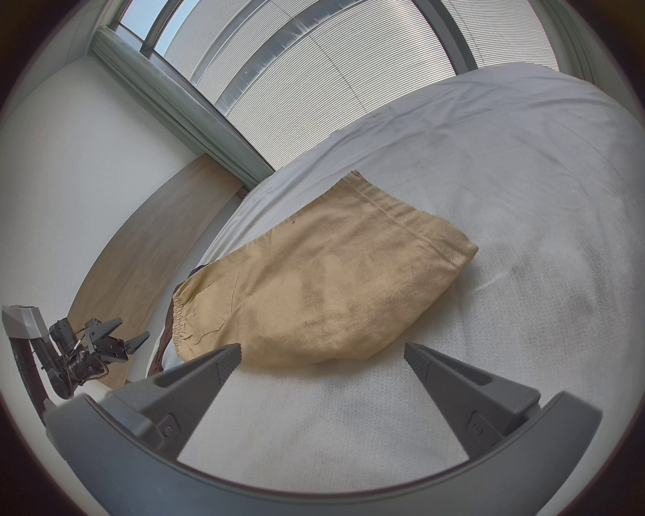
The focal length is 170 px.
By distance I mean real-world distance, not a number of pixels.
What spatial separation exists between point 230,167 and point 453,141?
133.0 centimetres

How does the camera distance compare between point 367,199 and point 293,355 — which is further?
point 367,199

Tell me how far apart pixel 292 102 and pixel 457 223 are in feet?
3.80

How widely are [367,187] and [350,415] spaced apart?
258mm

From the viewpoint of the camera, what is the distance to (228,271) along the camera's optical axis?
1.045 ft

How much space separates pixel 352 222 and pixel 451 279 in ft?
0.44

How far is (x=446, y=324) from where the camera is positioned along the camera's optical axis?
0.300 ft

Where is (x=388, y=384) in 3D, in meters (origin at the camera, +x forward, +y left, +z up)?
(0.093, -0.043, -0.081)

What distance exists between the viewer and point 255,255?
0.30 m

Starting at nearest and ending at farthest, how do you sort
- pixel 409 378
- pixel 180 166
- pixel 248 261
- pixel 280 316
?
pixel 409 378
pixel 280 316
pixel 248 261
pixel 180 166

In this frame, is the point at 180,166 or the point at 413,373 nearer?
the point at 413,373

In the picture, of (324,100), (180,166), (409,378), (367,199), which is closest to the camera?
(409,378)

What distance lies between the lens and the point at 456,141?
18.0 cm

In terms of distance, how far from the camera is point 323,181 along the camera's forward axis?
0.38 metres

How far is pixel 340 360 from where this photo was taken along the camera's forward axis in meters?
0.12

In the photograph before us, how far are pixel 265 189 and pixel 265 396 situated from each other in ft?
3.00

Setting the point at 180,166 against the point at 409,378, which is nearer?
the point at 409,378

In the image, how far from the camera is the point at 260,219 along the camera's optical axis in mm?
524

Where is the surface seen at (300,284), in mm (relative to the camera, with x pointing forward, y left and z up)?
(188, 24, -29)

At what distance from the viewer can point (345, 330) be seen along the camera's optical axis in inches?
4.71

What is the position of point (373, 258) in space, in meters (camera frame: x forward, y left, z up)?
(0.144, -0.043, 0.000)

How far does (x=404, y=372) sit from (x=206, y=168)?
1445mm

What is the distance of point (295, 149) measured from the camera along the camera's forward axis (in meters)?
1.04
